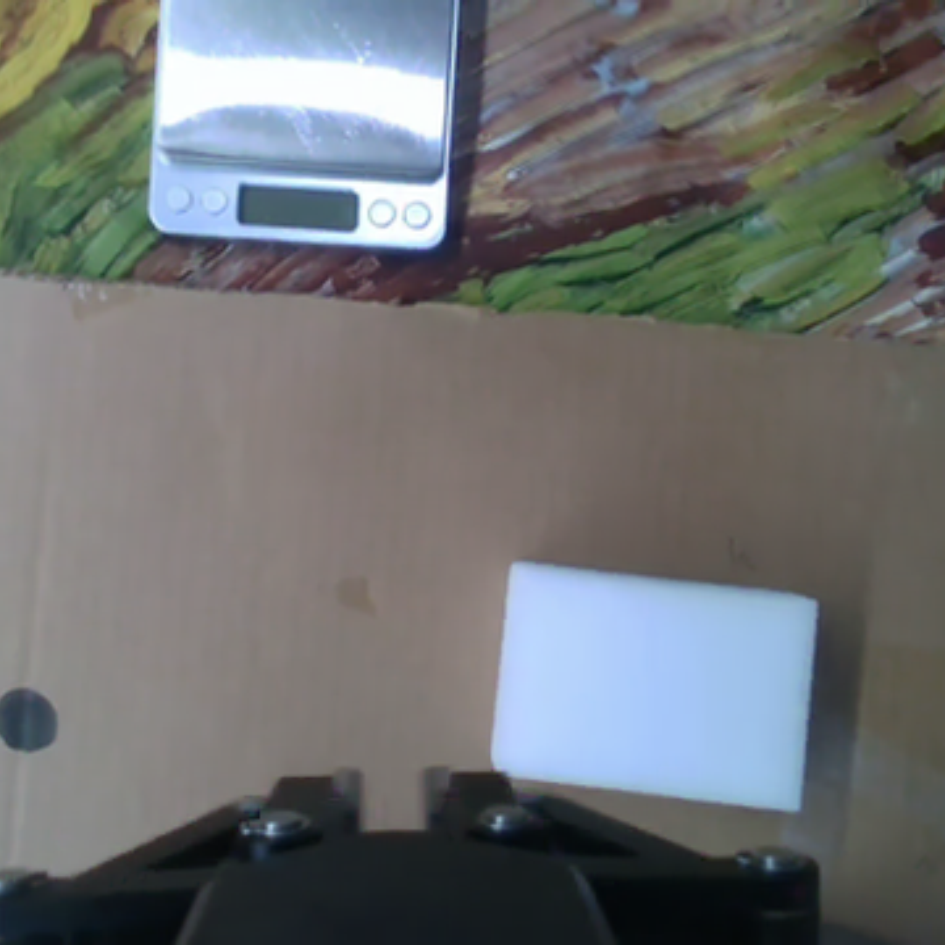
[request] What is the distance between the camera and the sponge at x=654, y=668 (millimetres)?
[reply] 387 millimetres
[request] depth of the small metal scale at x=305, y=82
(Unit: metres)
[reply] 0.417 metres
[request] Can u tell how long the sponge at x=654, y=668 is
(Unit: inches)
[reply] 3.9 inches
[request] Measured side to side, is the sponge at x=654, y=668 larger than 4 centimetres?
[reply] Yes
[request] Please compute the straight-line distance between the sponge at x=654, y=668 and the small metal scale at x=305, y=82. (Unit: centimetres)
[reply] 23.4 centimetres
